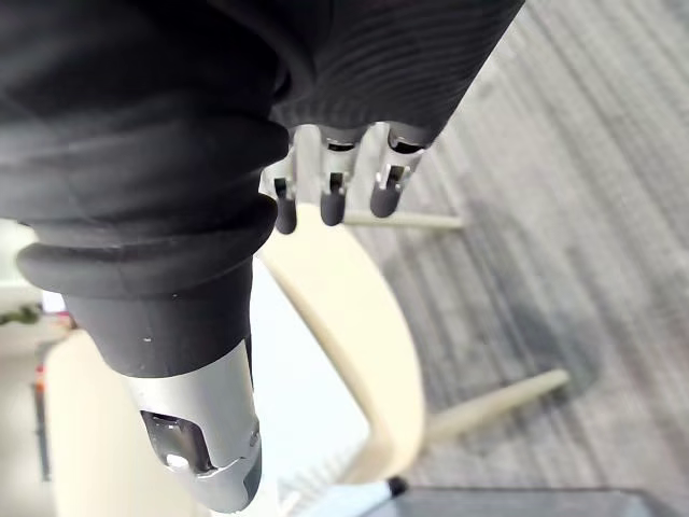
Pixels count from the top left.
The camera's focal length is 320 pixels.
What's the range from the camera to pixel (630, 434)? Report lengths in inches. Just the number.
20.8
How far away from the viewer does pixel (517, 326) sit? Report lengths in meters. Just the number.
0.659
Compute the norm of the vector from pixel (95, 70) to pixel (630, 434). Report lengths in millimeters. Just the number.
768
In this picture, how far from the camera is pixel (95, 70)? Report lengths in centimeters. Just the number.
3.3
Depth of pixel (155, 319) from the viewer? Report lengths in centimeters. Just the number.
5.3
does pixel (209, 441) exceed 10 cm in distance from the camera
No
